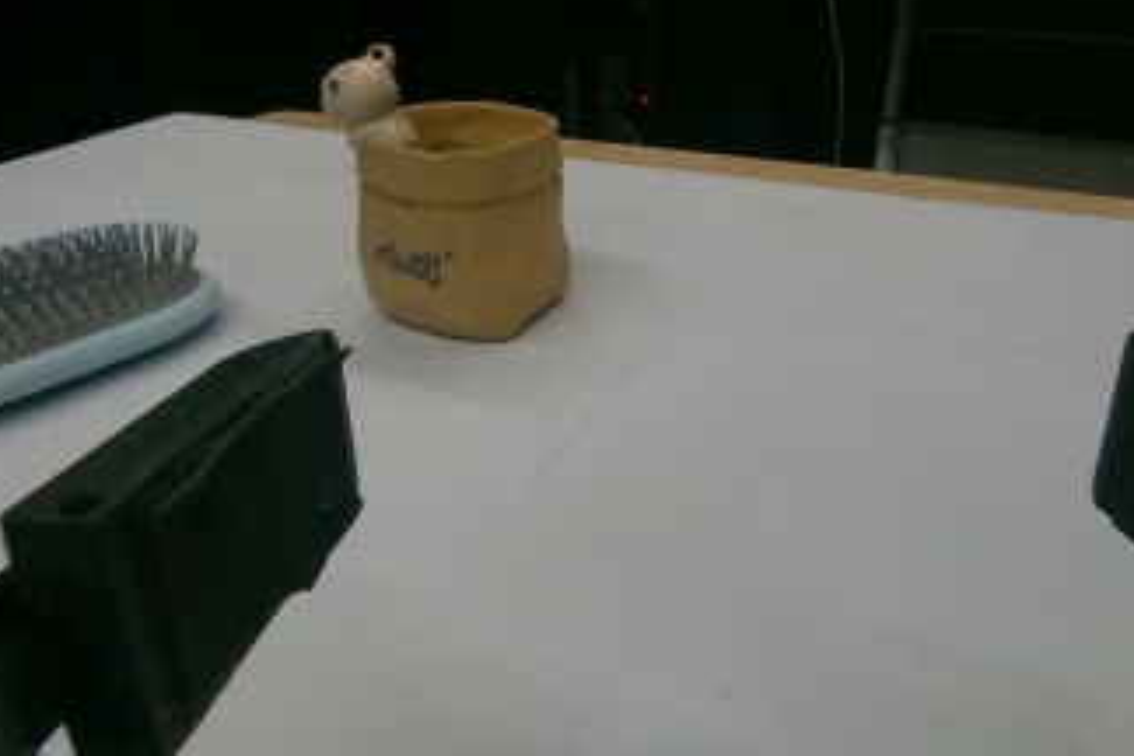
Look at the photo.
1. To slide the hairbrush away from the centre of the photo, which side of it should you push on, right or left?
A. left
B. right
B
2. Which side of centre would the hairbrush appear on in a copy of this photo wrongly mirrored left-to-right twice, left or right?
A. right
B. left
B
